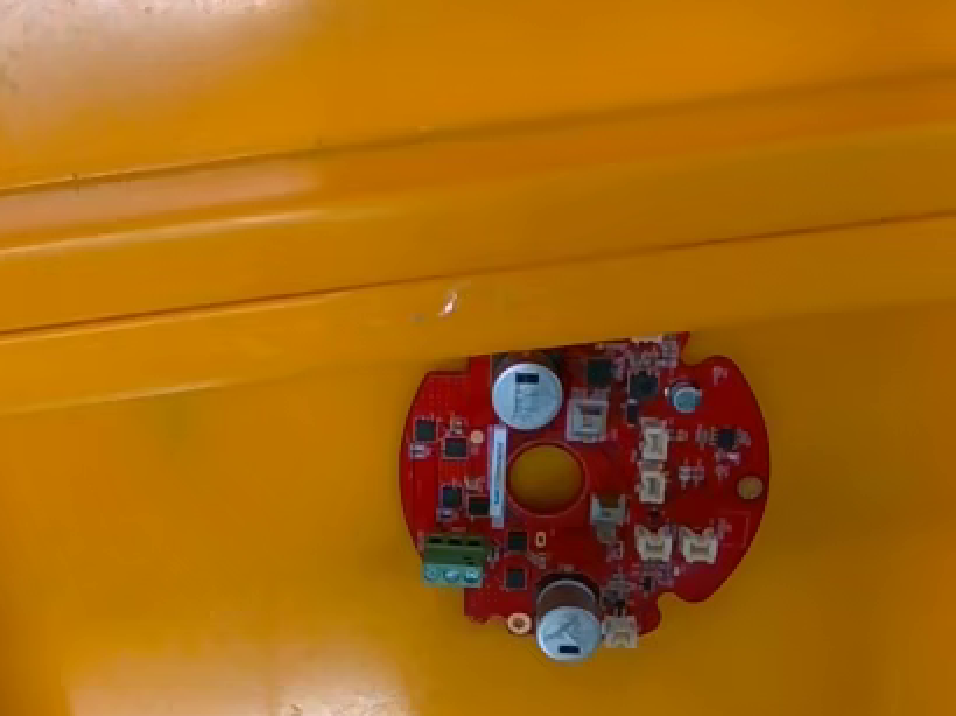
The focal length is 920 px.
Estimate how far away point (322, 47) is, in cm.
20.5
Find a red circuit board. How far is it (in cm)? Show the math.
Pixel: (717, 474)
Opposite edges: (406, 514), (767, 472)
Span in pixels = sqrt((767 - 406)**2 + (514 - 472)**2) = 363 px
True span ~ 9.1 cm
Depth = focal length * true span / span in pixels = 920 * 9.1 / 363 = 23.1 cm
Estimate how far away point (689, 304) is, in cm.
16.0
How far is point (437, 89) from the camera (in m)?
0.207
